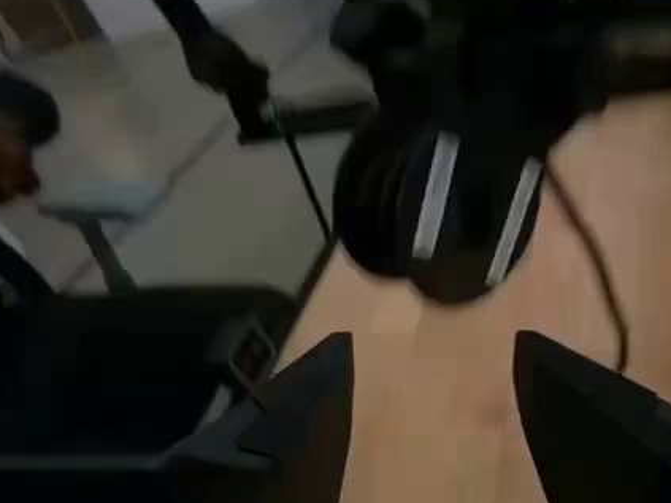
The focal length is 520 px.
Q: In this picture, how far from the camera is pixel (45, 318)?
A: ~82.7 centimetres
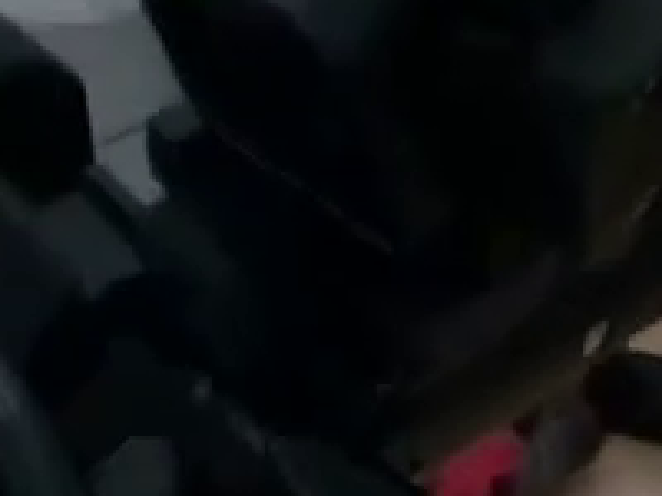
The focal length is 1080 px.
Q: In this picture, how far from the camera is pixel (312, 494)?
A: ~8.8 centimetres
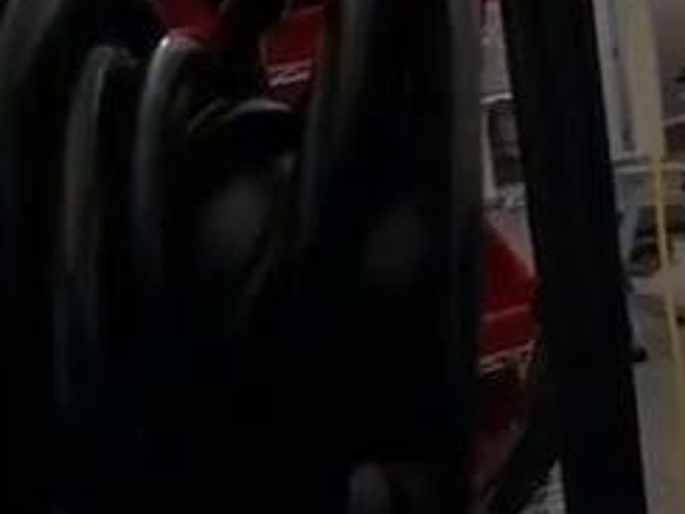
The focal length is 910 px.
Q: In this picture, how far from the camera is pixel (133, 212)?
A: ~9.1 centimetres
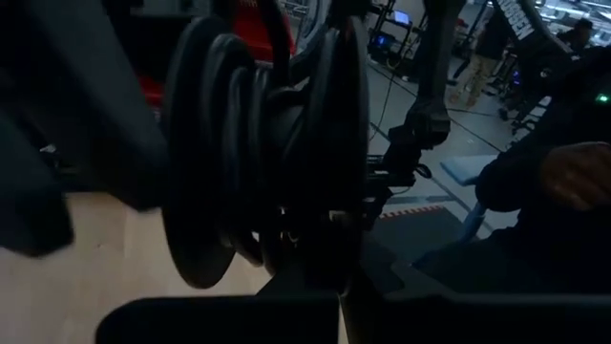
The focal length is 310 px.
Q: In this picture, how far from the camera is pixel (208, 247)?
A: ~10.1 centimetres
